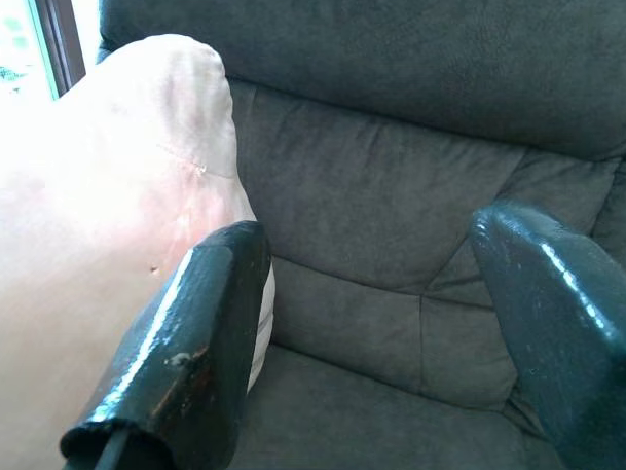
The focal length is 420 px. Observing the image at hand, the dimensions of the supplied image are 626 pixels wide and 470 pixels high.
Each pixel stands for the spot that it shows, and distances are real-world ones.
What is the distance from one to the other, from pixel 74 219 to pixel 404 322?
0.368 metres

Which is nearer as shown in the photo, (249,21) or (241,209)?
(241,209)

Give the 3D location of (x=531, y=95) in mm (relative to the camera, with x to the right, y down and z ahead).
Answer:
(213, -136, 400)

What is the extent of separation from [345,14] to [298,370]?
0.402m

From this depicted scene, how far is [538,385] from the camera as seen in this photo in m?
0.075

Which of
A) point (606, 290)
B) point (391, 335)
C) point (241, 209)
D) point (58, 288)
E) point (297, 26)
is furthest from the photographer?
point (391, 335)

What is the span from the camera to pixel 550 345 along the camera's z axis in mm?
69

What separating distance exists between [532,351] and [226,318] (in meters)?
0.056

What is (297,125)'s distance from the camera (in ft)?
1.551

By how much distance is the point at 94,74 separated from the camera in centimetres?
27.6

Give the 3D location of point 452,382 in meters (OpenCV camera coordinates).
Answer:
(0.167, 0.176, 0.494)

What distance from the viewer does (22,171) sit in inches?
8.89

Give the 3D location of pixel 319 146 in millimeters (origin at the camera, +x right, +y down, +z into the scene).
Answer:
(6, -101, 469)

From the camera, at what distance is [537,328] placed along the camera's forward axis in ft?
0.240

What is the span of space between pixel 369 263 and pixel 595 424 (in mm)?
418

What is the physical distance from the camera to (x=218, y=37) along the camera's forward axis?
45.7cm

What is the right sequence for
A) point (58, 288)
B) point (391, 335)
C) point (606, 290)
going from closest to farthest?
1. point (606, 290)
2. point (58, 288)
3. point (391, 335)

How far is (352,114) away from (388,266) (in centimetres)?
17.8

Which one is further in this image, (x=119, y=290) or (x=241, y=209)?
(x=241, y=209)

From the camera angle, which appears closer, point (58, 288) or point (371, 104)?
point (58, 288)

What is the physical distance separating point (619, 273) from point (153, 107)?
28.1 centimetres

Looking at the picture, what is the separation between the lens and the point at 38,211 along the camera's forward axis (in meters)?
0.221

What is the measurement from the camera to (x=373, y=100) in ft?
1.467
